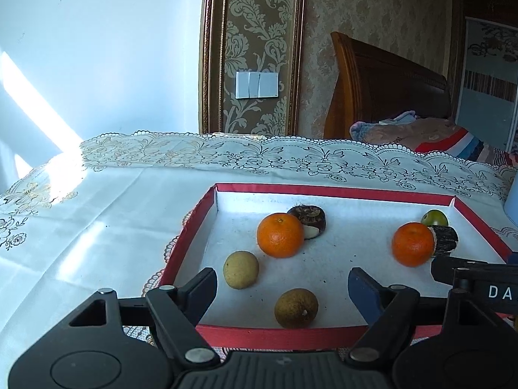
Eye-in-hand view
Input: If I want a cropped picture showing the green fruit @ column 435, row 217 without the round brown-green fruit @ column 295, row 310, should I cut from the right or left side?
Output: left
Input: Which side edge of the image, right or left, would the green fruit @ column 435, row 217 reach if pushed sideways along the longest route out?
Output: left
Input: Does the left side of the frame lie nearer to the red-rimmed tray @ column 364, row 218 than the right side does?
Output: no
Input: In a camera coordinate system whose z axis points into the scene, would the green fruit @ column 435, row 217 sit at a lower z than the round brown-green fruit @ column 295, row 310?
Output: no
